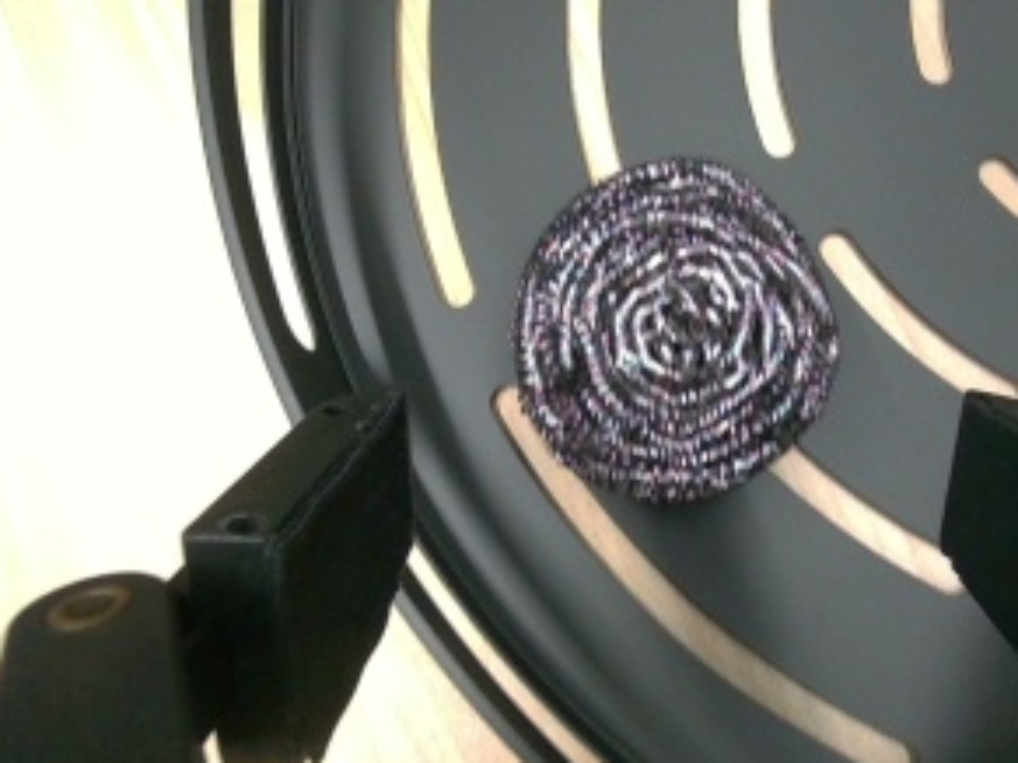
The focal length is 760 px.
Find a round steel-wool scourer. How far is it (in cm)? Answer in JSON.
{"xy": [676, 327], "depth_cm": 13.3}
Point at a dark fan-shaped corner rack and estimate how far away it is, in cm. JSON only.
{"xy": [988, 99], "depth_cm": 17.6}
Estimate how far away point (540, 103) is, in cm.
17.7
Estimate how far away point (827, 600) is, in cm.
16.5
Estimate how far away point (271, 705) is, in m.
0.067
